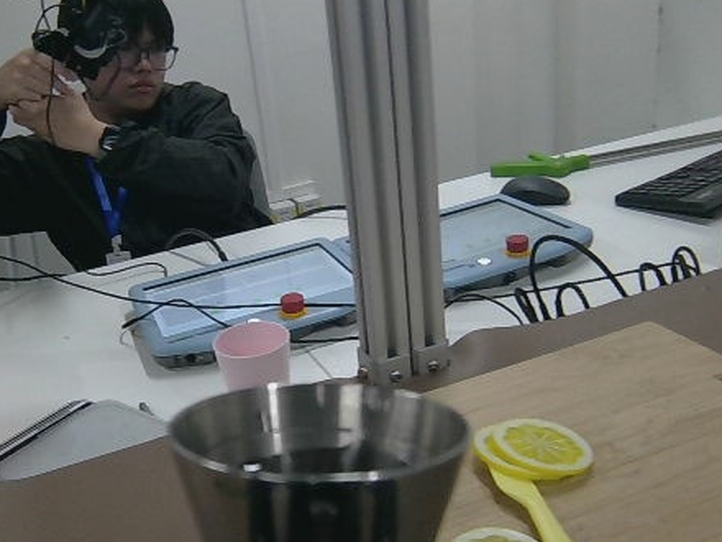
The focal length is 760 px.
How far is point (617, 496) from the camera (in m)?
0.42
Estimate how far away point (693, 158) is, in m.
1.33
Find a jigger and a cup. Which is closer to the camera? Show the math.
Jigger: pixel (319, 483), depth ~ 10.1 cm
Cup: pixel (250, 350), depth ~ 77.9 cm
Compare the depths: 10.1 < 77.9
Closer to the camera: jigger
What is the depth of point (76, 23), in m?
1.07
